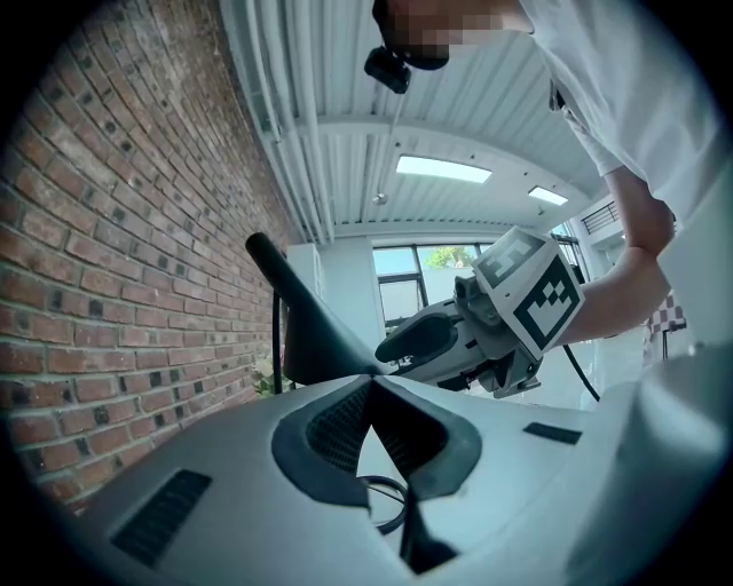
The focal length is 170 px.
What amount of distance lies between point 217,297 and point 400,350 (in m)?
0.83

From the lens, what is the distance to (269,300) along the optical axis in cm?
122.1

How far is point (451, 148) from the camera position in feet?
5.33

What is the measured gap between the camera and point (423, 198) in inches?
101.96

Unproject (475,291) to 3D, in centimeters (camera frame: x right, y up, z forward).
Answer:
(10.3, -0.1, 14.7)

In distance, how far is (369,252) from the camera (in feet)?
10.06

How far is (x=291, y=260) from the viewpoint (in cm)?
154.1

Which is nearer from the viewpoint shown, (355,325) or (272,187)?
(272,187)

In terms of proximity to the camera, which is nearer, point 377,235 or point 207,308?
point 207,308

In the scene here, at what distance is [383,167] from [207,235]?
6.873 feet

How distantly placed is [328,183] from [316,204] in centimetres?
32.0

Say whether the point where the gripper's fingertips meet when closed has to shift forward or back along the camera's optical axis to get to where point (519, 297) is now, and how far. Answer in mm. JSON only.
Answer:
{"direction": "back", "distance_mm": 22}

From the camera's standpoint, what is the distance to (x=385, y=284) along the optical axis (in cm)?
324.2

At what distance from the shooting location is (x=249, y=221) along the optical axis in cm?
94.8

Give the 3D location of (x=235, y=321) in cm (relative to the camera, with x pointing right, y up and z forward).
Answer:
(-66.7, -15.9, 75.6)

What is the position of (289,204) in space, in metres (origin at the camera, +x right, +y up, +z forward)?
(-0.927, 1.041, 1.870)

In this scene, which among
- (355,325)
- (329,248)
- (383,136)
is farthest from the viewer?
(329,248)

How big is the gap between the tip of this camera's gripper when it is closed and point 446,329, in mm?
101

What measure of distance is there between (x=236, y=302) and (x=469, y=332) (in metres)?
1.01

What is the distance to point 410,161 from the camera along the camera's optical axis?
1.45 metres

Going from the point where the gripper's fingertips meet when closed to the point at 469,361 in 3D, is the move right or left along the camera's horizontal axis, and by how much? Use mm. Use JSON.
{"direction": "right", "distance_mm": 69}

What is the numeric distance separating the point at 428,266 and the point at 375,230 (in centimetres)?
130.9

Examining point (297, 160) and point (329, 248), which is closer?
point (297, 160)

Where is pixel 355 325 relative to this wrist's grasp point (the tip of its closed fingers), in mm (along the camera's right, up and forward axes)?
(-173, -518, 2623)

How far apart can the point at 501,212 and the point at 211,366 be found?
15.444ft

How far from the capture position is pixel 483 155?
1.67 m

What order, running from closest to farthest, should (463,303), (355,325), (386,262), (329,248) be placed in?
(463,303)
(355,325)
(329,248)
(386,262)
